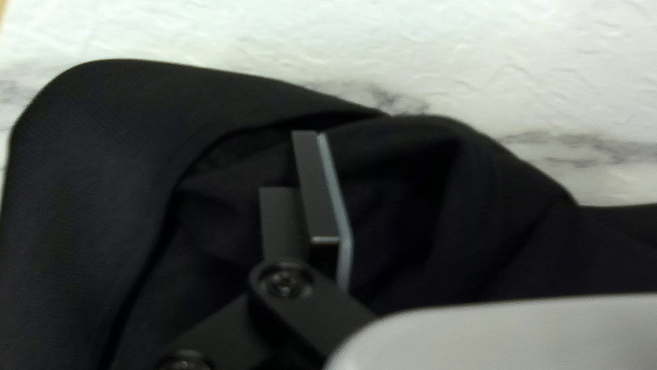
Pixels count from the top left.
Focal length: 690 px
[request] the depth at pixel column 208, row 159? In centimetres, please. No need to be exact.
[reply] 16
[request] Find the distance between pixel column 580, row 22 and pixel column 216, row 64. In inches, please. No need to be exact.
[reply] 4
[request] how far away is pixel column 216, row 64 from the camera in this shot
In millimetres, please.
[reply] 189
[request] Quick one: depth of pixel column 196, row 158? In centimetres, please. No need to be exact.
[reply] 16
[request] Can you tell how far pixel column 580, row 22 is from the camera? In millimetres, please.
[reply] 218
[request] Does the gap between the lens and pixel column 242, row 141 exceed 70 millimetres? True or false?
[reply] True.
